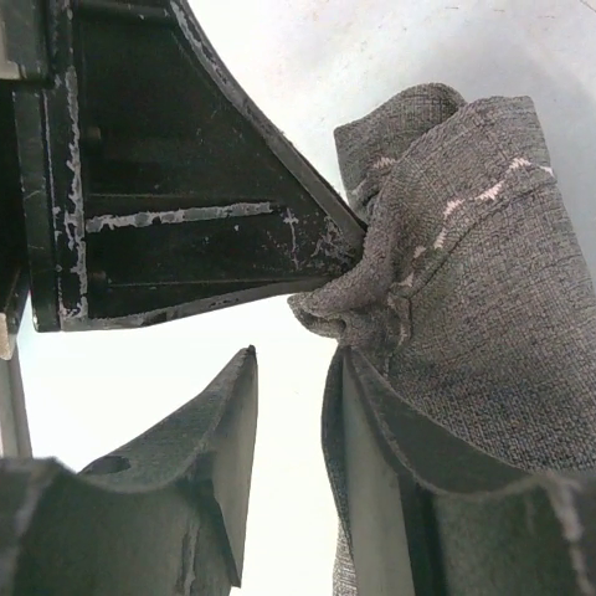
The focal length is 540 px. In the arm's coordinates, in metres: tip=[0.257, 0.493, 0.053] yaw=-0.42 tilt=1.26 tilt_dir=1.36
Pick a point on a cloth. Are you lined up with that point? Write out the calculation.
Cloth: pixel (462, 304)
Where the gripper would land if lowered vertically: (361, 377)
Gap right in the picture ≈ 0.045 m
Gap up in the picture ≈ 0.010 m
Picture right, in the arm's axes = (cos(yaw), sin(yaw)) = (cos(-0.42), sin(-0.42)) = (0.913, -0.408)
Picture up, in the arm's axes = (-sin(yaw), cos(yaw)) = (0.408, 0.913)
Move = gap right * picture right + gap up * picture up = 0.045 * (0.913, -0.408) + 0.010 * (0.408, 0.913) = (0.045, -0.009) m
Goal = tip + move = (0.257, 0.493) + (0.045, -0.009) = (0.302, 0.484) m
Distance to move = sqrt(0.045^2 + (-0.009)^2) = 0.046 m
Lined up (within 0.02 m)? 0.046 >= 0.02, so no
